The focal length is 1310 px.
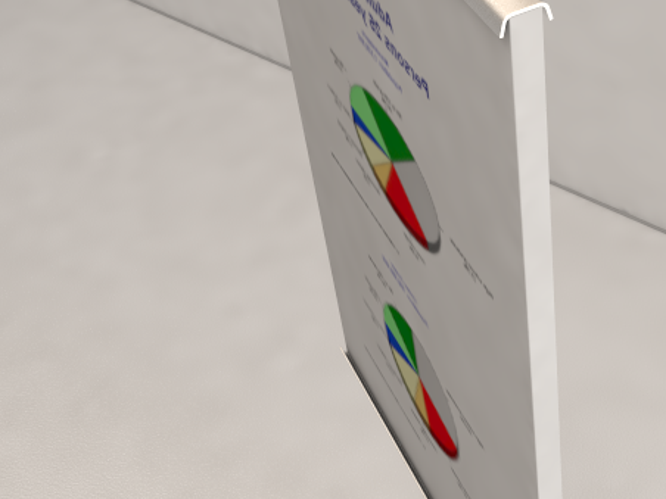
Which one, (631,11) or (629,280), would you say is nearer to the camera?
(631,11)

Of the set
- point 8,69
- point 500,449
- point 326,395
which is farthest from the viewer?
point 8,69

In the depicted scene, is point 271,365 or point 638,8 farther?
point 271,365

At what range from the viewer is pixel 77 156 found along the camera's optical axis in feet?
13.9

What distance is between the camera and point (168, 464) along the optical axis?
3.32 meters

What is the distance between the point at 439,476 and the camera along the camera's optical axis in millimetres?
1802

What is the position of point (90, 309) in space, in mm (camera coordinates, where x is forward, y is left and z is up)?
(3741, 683, -168)

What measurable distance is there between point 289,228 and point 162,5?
1.30 metres

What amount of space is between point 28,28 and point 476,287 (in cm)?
384

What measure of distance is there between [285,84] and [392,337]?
270 cm

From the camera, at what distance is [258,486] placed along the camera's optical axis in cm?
324

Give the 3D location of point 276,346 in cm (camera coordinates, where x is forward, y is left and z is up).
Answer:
(355, 15, -26)

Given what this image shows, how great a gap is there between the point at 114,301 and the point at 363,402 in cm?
83

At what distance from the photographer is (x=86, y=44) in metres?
4.68

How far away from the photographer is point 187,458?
333 centimetres

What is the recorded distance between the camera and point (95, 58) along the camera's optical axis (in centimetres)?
462

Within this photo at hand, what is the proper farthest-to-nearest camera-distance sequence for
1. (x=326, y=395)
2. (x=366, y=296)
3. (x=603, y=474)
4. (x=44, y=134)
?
(x=44, y=134) > (x=326, y=395) > (x=603, y=474) > (x=366, y=296)

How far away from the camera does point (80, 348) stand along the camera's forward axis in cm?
364

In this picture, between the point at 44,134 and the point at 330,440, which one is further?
the point at 44,134

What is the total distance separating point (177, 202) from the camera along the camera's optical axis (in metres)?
4.01

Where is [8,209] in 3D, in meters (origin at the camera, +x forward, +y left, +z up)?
(4.10, 1.01, 0.13)

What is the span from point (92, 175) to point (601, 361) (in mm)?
1736

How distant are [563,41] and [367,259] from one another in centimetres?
190
